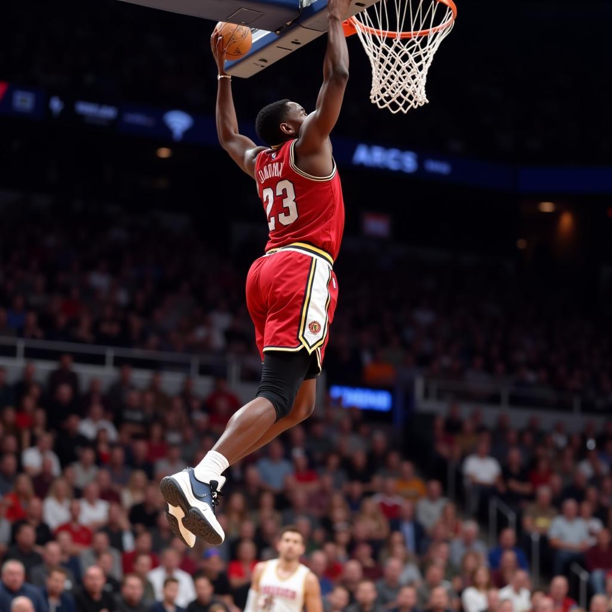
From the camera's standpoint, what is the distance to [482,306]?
66.1 feet

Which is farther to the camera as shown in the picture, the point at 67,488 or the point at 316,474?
the point at 316,474

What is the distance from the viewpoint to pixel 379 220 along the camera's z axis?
21812 mm

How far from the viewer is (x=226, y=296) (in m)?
17.1

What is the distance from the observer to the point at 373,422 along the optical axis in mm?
17234

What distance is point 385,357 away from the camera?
17.3 meters

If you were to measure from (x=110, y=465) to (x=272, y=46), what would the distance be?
760cm

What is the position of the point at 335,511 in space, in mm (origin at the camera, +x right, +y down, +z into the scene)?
(341, 2376, 12414)

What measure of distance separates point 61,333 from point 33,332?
387 millimetres

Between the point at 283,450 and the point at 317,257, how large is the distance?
890 cm

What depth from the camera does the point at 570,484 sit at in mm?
14688

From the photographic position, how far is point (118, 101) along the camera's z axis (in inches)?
674

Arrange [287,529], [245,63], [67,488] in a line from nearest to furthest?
[245,63] → [287,529] → [67,488]

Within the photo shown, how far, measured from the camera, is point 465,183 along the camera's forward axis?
1975 centimetres

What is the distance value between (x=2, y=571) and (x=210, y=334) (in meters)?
6.47

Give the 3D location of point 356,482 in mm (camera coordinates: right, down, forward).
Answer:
(623, 2171, 13266)

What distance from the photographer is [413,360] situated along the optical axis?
17469 mm

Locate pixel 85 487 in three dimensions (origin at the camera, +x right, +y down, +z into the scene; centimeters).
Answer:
(-235, 194, 1148)

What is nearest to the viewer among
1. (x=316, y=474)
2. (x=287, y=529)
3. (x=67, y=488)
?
(x=287, y=529)

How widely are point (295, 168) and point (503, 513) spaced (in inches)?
401

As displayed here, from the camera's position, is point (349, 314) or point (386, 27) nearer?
point (386, 27)

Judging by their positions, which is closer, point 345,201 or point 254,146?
point 254,146

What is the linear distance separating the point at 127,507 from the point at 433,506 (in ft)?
13.4
